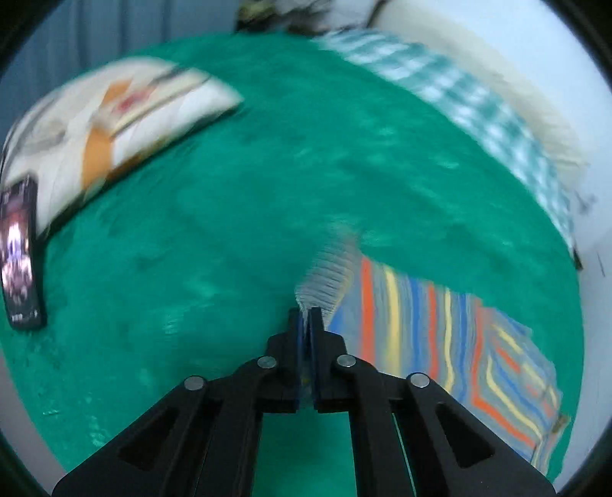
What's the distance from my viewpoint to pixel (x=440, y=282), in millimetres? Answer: about 224 mm
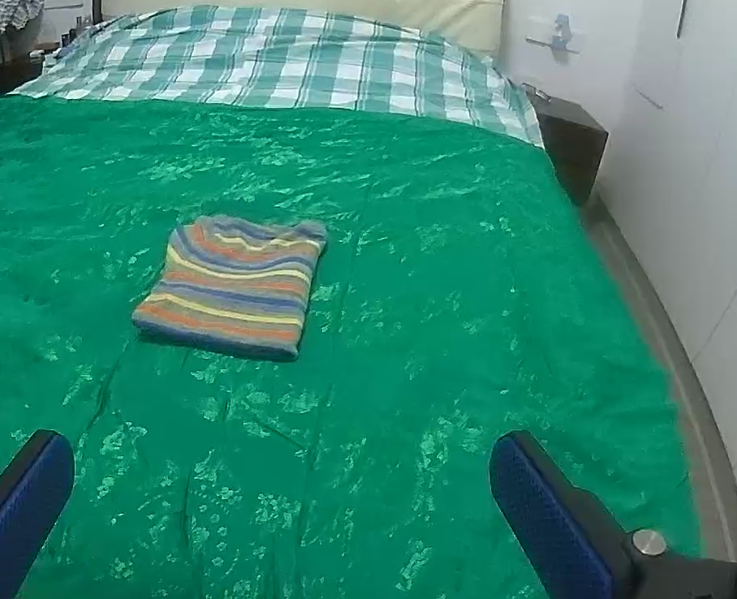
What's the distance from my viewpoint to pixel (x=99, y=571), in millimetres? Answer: about 339 mm
